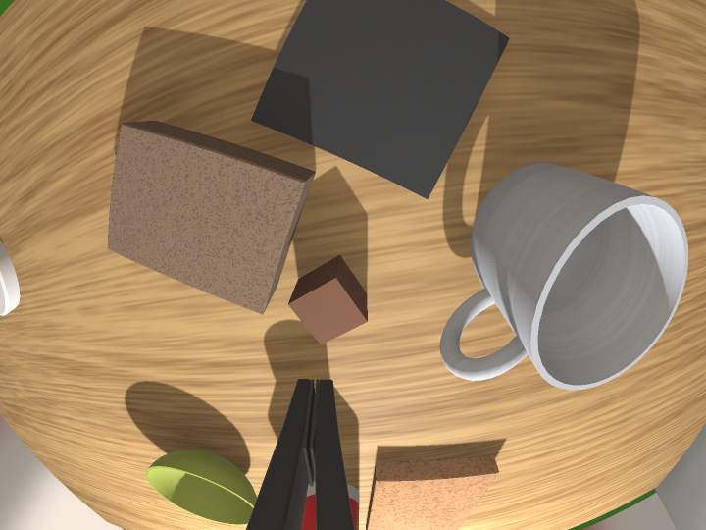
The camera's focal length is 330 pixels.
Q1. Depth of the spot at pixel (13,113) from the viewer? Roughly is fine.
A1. Approximately 14 centimetres

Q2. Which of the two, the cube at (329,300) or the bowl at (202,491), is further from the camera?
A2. The bowl

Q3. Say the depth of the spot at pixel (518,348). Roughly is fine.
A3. Approximately 12 centimetres

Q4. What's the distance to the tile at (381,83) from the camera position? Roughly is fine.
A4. Approximately 14 centimetres

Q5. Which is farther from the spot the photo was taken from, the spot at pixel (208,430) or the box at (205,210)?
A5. The spot at pixel (208,430)

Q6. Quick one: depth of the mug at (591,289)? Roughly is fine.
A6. Approximately 16 centimetres

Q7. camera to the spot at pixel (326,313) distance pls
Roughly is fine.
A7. Approximately 16 centimetres

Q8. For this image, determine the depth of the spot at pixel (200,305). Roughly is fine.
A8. Approximately 20 centimetres

